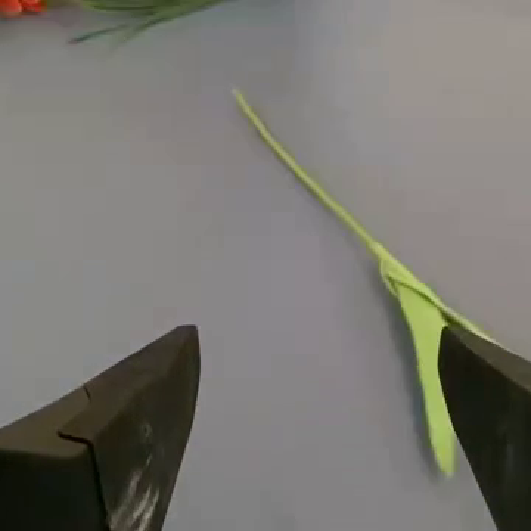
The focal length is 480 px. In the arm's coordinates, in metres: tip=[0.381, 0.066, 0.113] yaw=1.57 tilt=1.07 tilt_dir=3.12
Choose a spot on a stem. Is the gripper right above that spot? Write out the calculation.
Stem: at (345, 221)
Spot straight below the gripper: (295, 499)
Error right in the picture ≈ 0.034 m
Error up in the picture ≈ 0.158 m
Picture right, in the arm's axes = (cos(yaw), sin(yaw)) = (cos(1.57), sin(1.57)) = (0.001, 1.000)
Picture up, in the arm's axes = (-sin(yaw), cos(yaw)) = (-1.000, 0.001)
Move = error right × picture right + error up × picture up = 0.034 × (0.001, 1.000) + 0.158 × (-1.000, 0.001) = (-0.158, 0.034) m
New position = tip + move = (0.381, 0.066) + (-0.158, 0.034) = (0.223, 0.100) m
Distance to move = √((-0.158)² + 0.034²) = 0.162 m
Lined up (within 0.02 m)? 0.162 ≥ 0.02, so no
